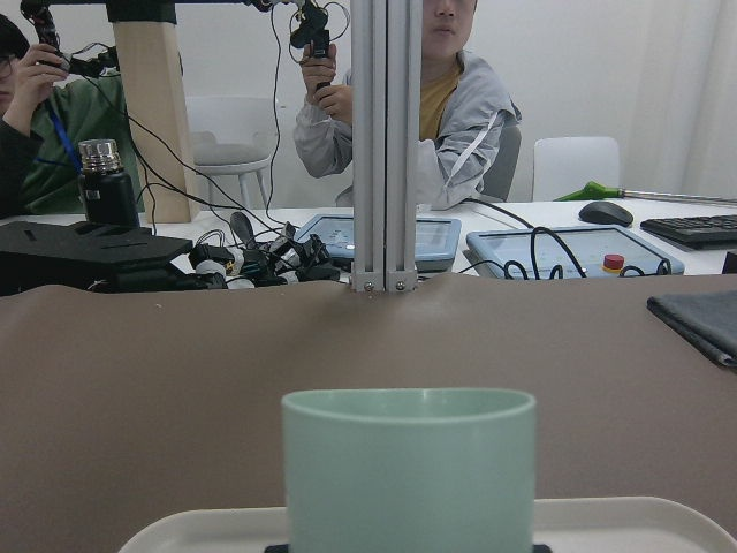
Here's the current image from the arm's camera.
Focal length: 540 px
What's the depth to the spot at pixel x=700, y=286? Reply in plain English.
The spot at pixel x=700, y=286 lies at roughly 575mm from the camera.
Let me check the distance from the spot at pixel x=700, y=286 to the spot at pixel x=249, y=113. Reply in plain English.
The spot at pixel x=700, y=286 and the spot at pixel x=249, y=113 are 2014mm apart.
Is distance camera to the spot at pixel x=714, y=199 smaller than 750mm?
no
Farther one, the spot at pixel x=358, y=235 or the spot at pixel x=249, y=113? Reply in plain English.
Of the spot at pixel x=358, y=235 and the spot at pixel x=249, y=113, the one sitting further away is the spot at pixel x=249, y=113.
